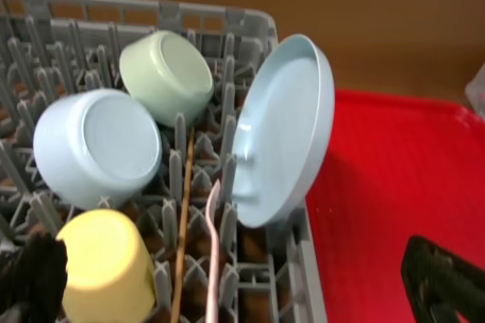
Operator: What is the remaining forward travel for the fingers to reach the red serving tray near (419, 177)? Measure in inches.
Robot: Still 12.0 inches.
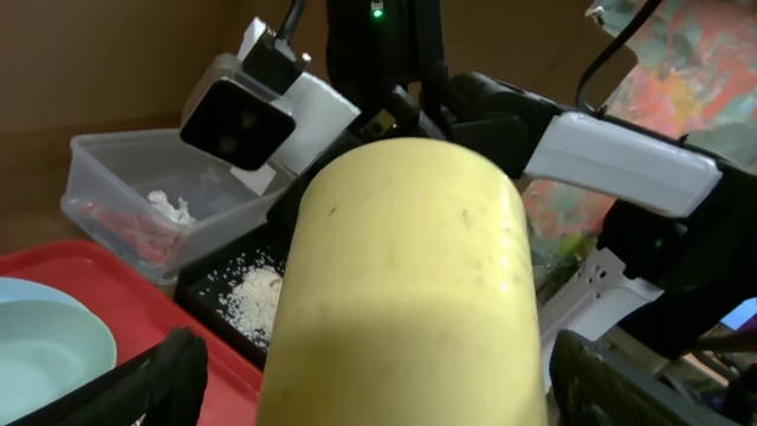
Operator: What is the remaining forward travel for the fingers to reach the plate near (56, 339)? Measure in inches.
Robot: Still 7.7 inches.
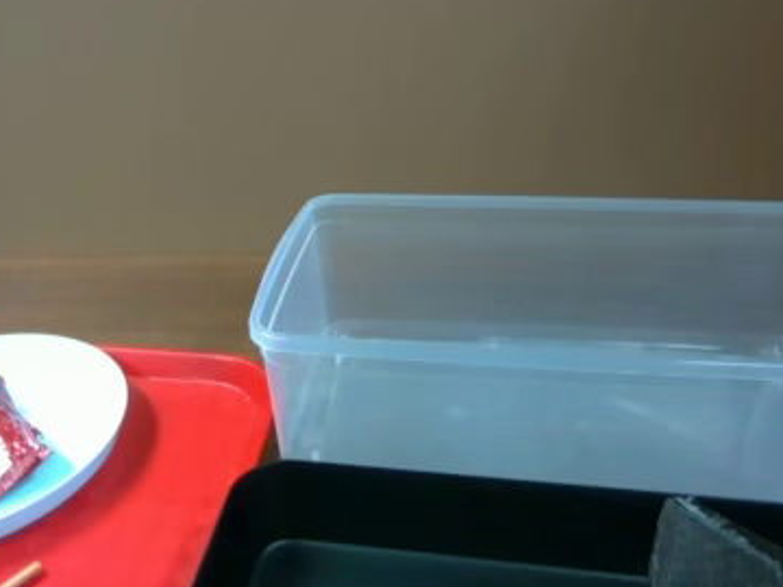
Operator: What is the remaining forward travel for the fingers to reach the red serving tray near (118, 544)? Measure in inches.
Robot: Still 6.9 inches.
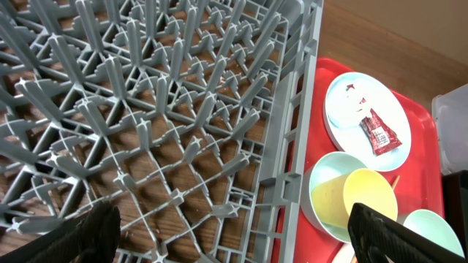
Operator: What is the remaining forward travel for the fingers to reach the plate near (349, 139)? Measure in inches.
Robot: Still 11.2 inches.
